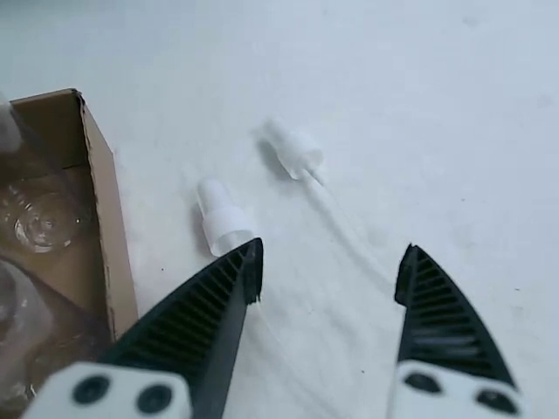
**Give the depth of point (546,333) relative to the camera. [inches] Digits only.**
7.9

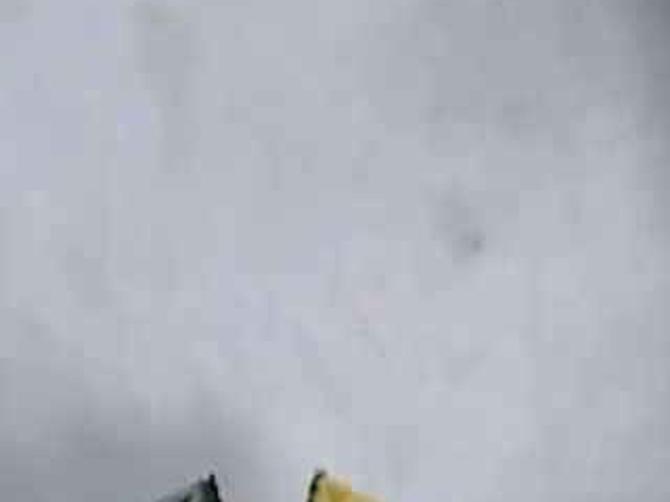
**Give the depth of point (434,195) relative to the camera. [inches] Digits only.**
6.5

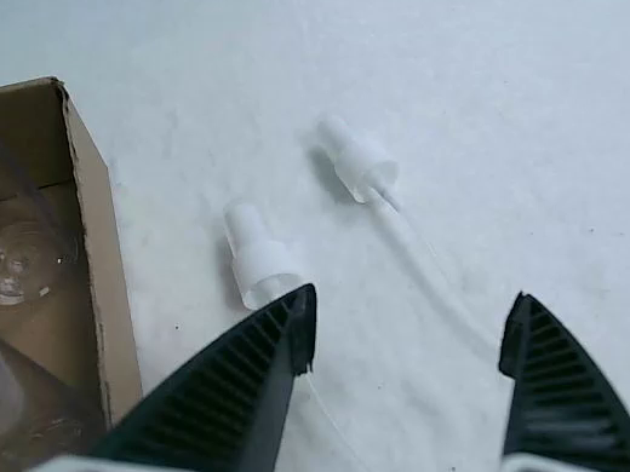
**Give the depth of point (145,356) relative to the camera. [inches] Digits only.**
8.3

